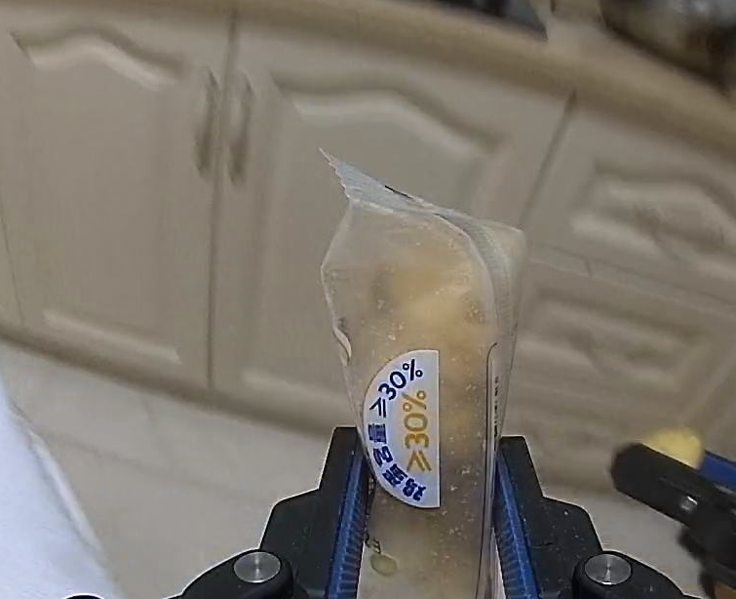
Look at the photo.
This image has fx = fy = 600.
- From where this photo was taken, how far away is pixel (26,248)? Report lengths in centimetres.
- About 102.5 cm.
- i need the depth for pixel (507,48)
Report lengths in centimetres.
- About 67.6 cm.
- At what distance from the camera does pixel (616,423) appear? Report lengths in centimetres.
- About 105.4 cm.
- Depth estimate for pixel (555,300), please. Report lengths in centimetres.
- About 90.3 cm.
